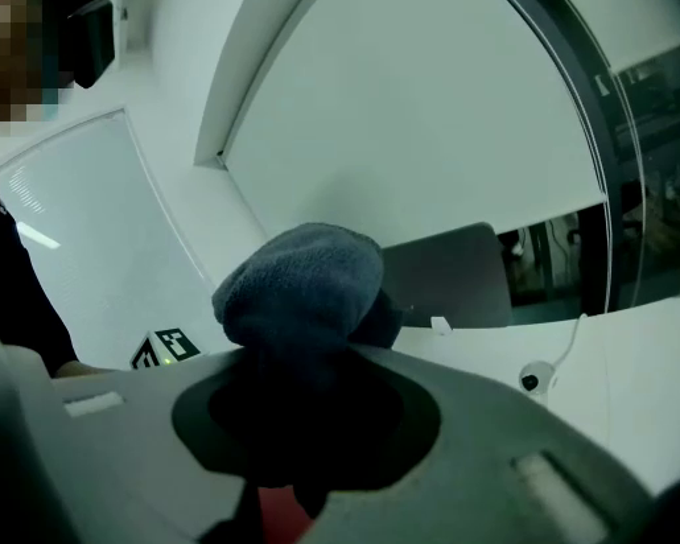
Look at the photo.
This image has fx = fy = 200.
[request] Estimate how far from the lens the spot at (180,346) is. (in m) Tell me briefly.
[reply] Roughly 0.206 m from the viewpoint.
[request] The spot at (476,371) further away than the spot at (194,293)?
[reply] Nope
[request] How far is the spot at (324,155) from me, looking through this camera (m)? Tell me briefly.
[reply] Approximately 0.539 m.
